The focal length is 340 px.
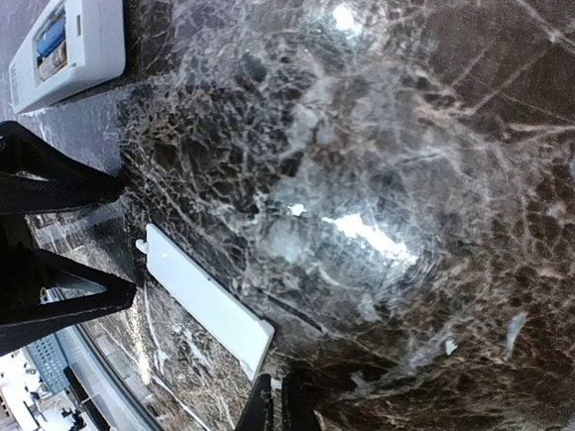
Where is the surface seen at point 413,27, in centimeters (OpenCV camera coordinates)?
(2.0, -3.0, 4.6)

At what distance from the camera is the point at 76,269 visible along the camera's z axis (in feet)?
0.489

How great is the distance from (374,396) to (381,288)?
0.033 meters

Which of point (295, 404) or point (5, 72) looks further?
point (5, 72)

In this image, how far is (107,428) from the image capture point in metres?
0.689

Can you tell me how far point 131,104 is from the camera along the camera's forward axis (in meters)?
0.103

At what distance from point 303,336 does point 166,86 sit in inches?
3.10

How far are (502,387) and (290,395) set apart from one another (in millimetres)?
50

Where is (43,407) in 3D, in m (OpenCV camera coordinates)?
(-2.287, 1.825, 2.263)

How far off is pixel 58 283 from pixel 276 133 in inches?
6.15

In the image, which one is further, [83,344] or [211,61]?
[83,344]

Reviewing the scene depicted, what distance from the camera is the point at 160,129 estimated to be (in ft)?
0.315

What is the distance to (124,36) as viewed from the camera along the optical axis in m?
0.095

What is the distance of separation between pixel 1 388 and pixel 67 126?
3.779 meters

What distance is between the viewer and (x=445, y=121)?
48 millimetres

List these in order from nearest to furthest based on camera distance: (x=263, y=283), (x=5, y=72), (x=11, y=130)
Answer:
(x=263, y=283), (x=11, y=130), (x=5, y=72)

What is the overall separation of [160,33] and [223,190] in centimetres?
5.0

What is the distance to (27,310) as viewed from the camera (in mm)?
114

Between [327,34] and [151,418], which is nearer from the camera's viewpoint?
[327,34]

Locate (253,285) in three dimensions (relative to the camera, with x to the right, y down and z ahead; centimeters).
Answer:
(-0.9, 1.9, 9.1)

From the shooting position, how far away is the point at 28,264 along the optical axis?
0.466 ft

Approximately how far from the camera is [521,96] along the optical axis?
1.55 inches

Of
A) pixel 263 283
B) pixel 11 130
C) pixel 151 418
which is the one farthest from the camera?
pixel 151 418
